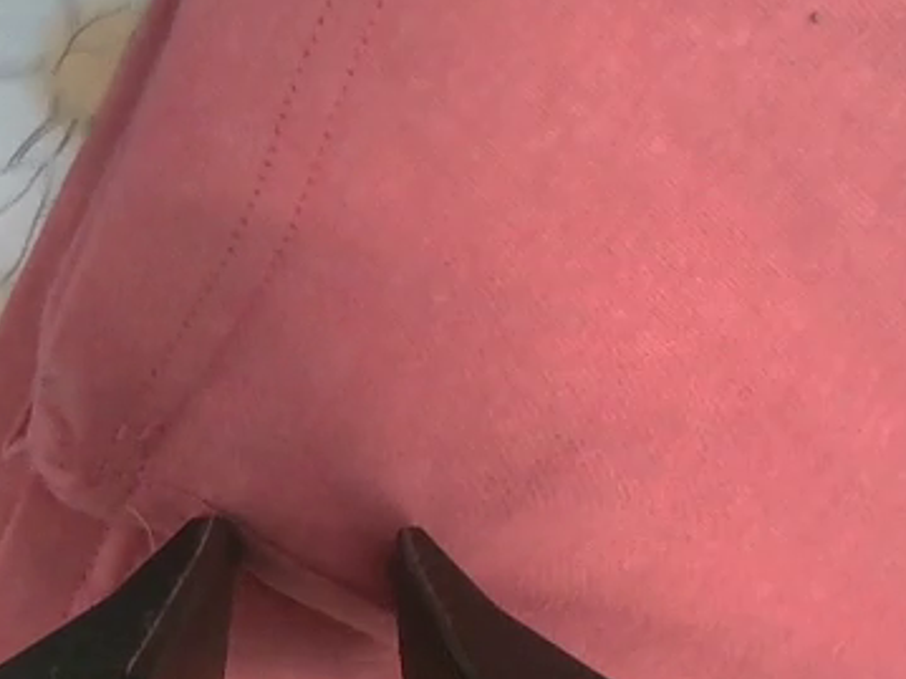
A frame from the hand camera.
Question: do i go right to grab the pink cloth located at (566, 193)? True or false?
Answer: True

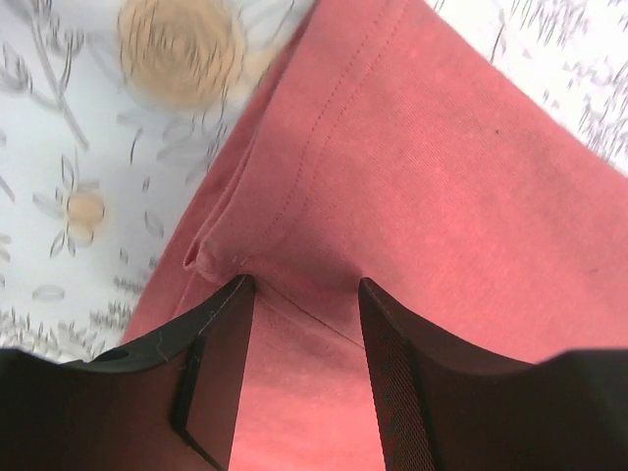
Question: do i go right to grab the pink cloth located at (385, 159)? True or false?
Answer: True

